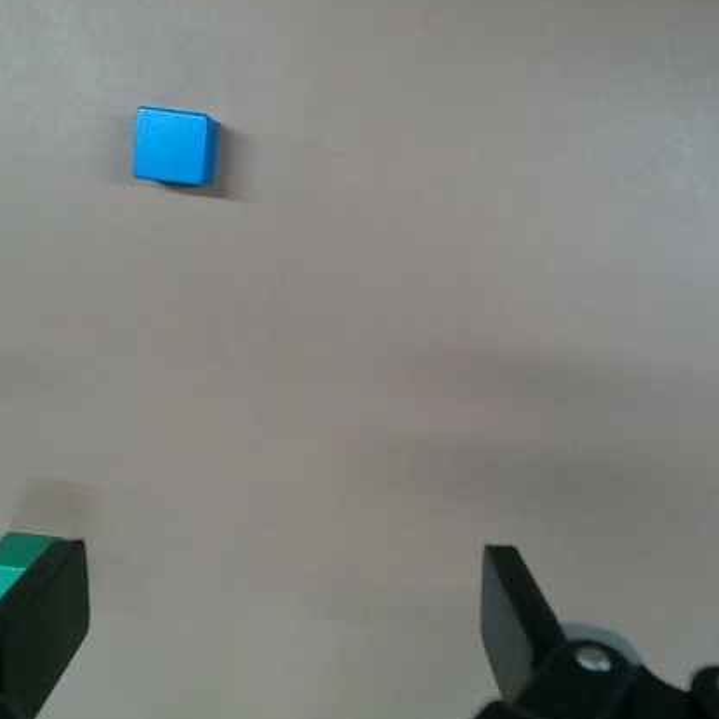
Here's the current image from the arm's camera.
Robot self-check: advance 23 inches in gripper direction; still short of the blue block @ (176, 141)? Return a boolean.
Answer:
False
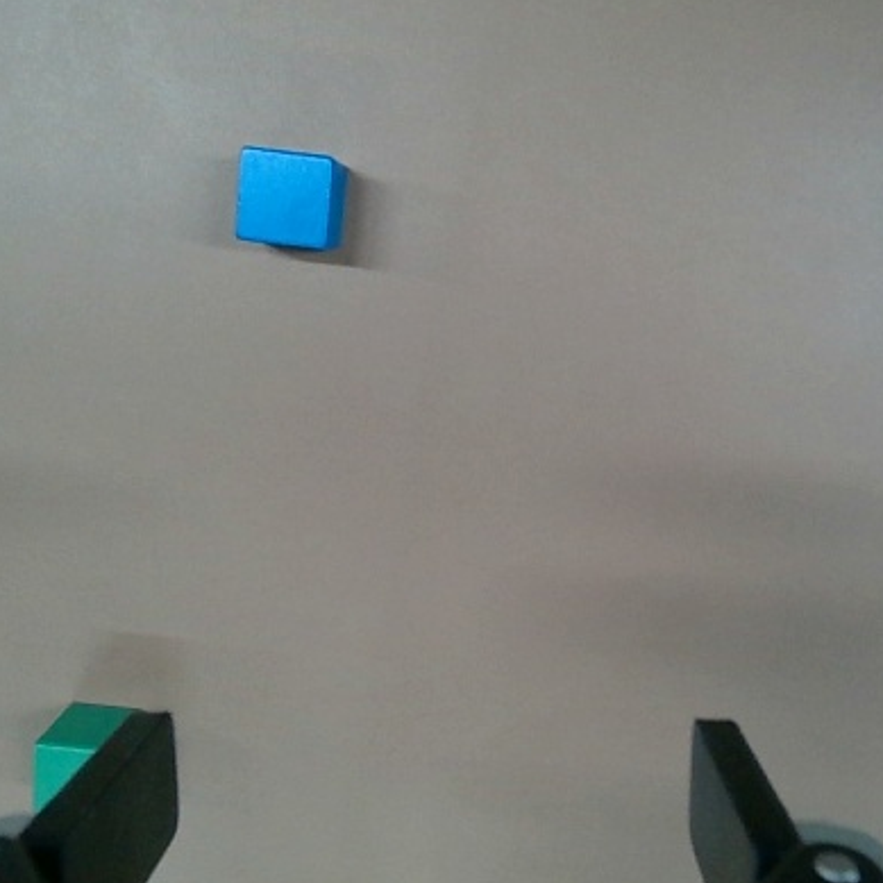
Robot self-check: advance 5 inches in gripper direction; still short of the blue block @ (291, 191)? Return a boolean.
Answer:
True
